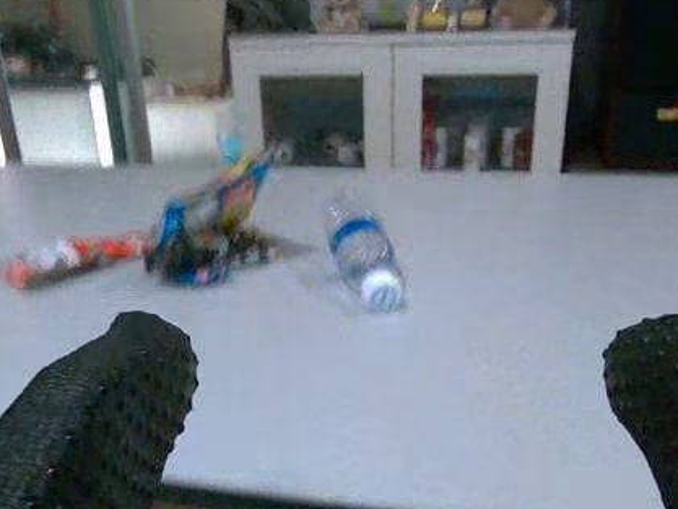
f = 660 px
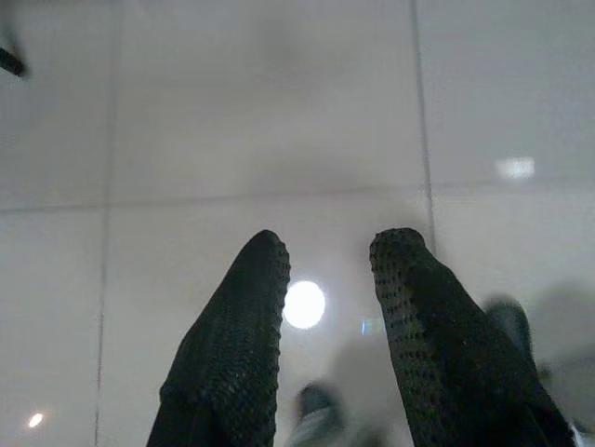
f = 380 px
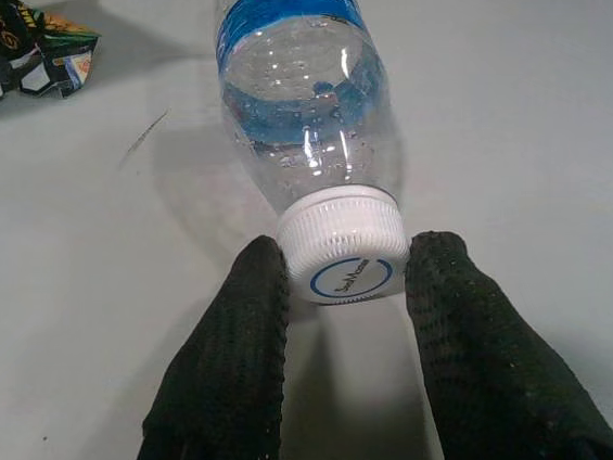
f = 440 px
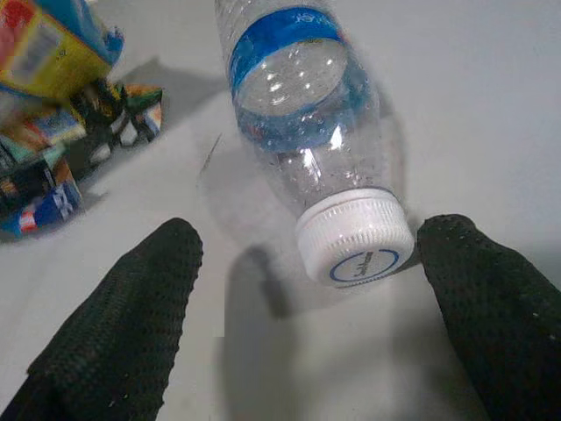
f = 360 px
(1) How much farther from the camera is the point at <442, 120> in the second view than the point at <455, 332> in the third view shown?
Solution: 55.7 cm
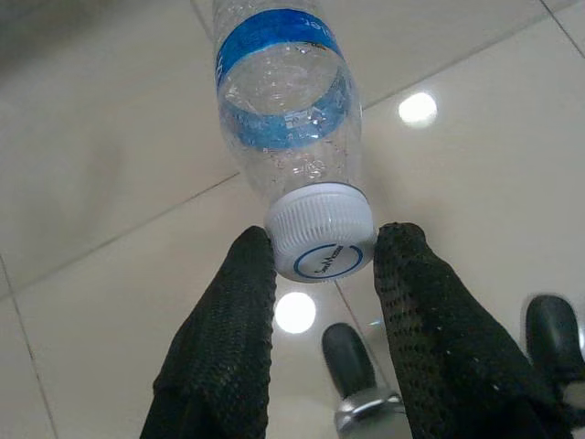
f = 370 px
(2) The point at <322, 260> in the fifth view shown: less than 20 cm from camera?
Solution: yes
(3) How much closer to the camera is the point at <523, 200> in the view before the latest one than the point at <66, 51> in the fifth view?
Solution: 75.1 cm
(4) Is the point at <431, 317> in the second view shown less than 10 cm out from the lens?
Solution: yes
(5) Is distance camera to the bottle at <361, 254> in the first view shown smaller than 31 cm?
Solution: no
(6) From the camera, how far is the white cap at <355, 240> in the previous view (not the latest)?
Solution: 8.6 cm
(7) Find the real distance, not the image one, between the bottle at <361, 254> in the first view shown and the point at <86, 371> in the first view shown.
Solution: 46.2 cm
